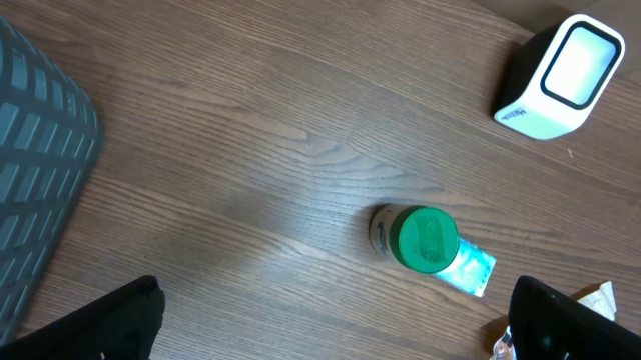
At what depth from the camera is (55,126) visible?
0.23m

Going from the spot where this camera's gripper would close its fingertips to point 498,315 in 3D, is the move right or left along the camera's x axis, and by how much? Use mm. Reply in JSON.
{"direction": "right", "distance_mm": 48}

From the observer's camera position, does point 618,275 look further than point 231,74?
Yes

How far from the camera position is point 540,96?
37.0cm

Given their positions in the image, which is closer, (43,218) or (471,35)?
(43,218)

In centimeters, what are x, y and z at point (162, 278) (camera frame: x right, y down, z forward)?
(-17.0, 10.4, 34.5)

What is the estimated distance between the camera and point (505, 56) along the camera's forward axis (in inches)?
17.26

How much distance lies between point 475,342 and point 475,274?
101mm

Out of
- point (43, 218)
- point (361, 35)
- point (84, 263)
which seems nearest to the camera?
point (43, 218)

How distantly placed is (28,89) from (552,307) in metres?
0.27

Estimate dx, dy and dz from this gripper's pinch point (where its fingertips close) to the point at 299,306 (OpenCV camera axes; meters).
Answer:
(-0.024, 0.110, 0.276)

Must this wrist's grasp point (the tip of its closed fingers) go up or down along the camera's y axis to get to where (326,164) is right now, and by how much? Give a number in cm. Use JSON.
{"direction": "up", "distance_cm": 5.3}

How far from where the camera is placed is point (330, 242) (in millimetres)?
381

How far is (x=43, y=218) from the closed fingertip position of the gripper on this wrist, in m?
0.28

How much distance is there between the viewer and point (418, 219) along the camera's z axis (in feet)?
1.02

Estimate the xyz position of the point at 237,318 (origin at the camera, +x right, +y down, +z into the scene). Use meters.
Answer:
(-0.093, 0.152, 0.358)

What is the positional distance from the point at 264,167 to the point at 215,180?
0.183 ft

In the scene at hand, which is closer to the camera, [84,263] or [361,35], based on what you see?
[84,263]

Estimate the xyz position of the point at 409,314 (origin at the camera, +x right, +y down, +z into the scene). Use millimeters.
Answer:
(106, 163, 396)

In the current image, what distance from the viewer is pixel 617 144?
467 mm

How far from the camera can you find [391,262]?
1.293 feet

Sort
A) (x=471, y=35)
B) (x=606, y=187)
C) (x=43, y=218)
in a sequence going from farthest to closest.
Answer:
(x=606, y=187) → (x=471, y=35) → (x=43, y=218)

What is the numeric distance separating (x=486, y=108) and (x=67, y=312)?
1.767 ft

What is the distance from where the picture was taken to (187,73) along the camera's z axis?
0.36 m

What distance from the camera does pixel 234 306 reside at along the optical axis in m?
0.36

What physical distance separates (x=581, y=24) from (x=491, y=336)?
1.262ft

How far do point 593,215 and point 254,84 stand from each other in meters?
0.49
